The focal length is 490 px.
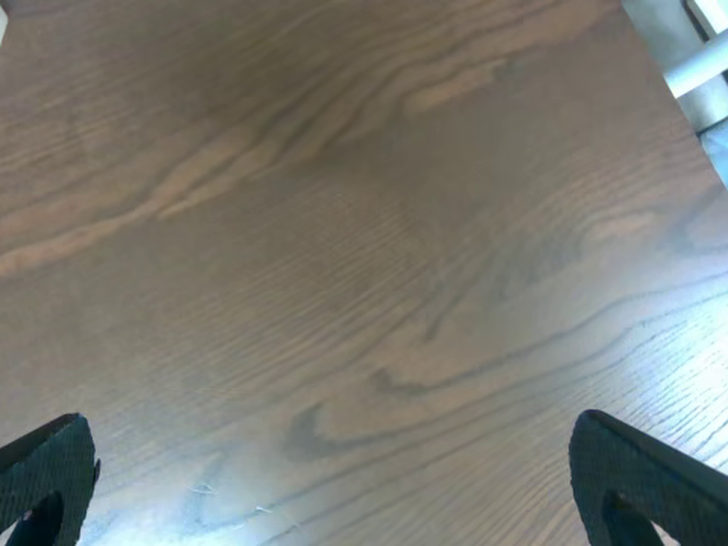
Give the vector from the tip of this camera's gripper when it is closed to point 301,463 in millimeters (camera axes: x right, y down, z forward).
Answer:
(-40, 108, 272)

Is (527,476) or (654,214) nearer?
(527,476)

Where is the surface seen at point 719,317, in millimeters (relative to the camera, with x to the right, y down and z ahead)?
(331, 42, 485)

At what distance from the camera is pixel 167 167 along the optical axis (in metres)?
0.37

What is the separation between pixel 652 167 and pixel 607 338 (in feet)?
0.58

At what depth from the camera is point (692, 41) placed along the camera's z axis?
1.83 m

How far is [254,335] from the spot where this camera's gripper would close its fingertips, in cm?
28.8

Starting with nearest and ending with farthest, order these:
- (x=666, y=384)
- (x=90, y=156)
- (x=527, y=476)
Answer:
1. (x=90, y=156)
2. (x=527, y=476)
3. (x=666, y=384)

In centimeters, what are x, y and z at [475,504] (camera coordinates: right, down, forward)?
(8.7, 18.3, 39.7)

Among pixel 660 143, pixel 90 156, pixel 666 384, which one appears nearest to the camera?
pixel 90 156

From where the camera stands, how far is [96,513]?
0.33 m

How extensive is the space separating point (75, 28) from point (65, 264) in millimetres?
191

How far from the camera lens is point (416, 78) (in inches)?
17.39

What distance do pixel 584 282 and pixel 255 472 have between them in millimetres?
323

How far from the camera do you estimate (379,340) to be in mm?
397

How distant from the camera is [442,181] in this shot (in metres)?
0.43

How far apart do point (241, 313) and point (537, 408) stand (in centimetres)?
25.7

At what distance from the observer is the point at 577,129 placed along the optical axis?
477 mm

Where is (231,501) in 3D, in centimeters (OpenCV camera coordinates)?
(-9.6, 16.5, 35.0)

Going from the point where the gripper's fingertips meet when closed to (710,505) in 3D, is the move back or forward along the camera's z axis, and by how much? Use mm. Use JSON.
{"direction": "back", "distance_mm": 30}

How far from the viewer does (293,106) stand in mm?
408

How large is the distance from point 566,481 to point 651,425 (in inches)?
3.82

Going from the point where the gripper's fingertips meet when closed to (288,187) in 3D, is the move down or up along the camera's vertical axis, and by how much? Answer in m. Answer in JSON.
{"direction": "up", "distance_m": 0.104}

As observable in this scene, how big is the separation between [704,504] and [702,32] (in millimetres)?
2264

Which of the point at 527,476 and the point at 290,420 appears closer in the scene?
the point at 290,420

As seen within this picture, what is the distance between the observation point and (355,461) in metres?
0.38

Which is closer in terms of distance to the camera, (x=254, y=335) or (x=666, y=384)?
(x=254, y=335)
